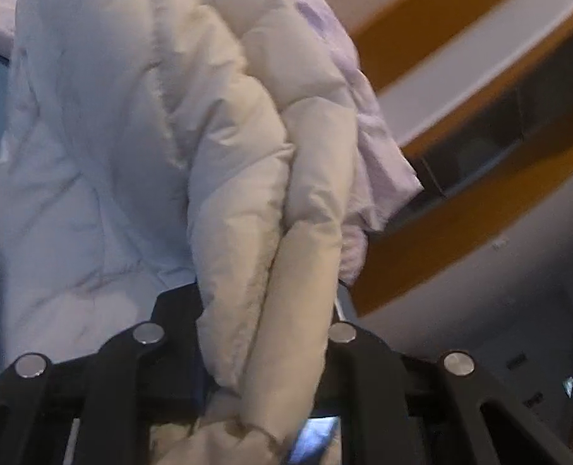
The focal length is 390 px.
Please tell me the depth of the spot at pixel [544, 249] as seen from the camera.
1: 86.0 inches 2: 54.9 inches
1
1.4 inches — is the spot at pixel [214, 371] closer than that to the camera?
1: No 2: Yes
1
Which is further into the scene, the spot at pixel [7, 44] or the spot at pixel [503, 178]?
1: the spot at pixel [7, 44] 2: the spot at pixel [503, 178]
2
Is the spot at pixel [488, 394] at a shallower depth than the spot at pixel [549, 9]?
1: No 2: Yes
2
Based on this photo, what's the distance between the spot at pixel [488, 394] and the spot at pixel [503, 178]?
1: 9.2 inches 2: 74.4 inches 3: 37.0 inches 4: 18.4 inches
2
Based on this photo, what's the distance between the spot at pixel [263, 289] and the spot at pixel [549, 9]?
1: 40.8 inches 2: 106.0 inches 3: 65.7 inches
1
